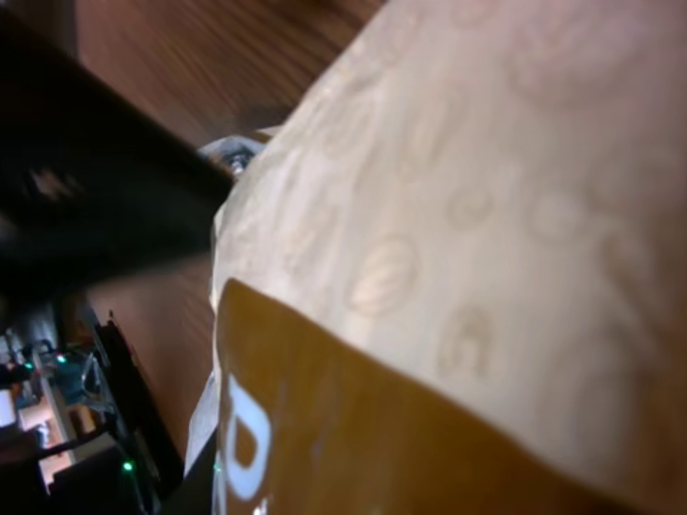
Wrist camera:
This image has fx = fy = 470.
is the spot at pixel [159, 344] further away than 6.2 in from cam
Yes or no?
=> Yes.
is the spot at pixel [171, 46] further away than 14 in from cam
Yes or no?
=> No.
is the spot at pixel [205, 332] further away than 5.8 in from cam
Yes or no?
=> Yes.
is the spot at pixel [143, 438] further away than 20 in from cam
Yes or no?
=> No.
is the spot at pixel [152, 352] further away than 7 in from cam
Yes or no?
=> Yes.
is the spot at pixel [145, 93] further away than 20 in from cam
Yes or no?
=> No.
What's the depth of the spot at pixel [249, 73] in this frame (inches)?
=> 6.8
